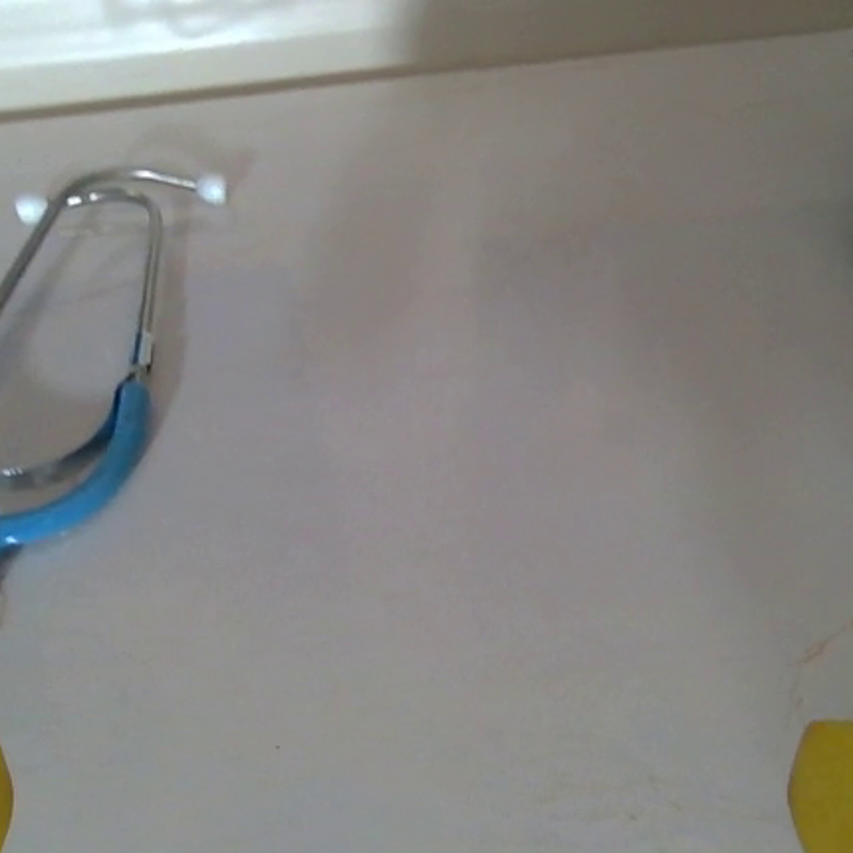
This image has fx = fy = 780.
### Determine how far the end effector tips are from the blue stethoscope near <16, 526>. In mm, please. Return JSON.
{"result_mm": 143}

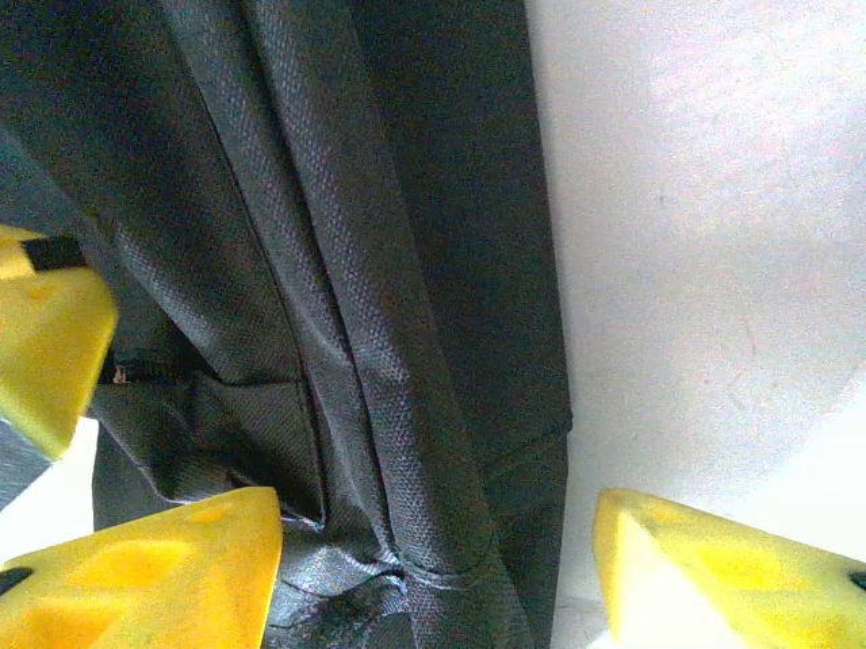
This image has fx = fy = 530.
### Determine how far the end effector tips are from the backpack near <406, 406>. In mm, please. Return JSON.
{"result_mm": 21}

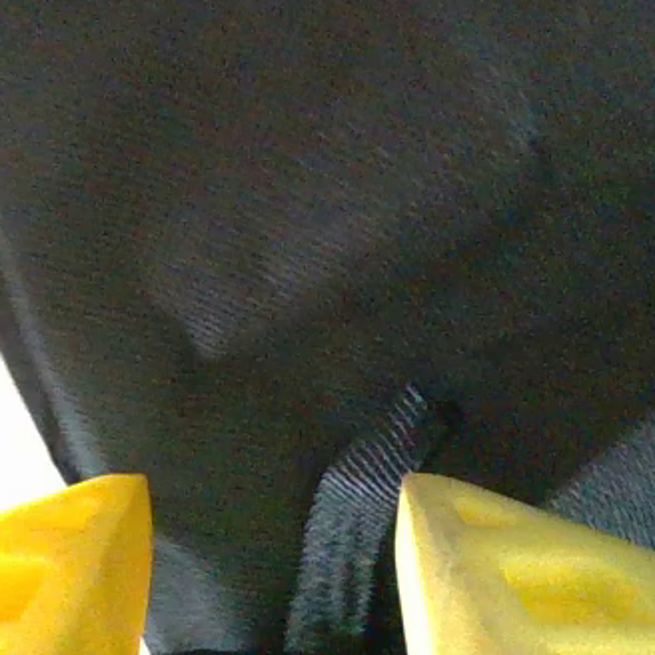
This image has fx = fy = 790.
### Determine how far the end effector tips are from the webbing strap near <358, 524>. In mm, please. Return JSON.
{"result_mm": 15}

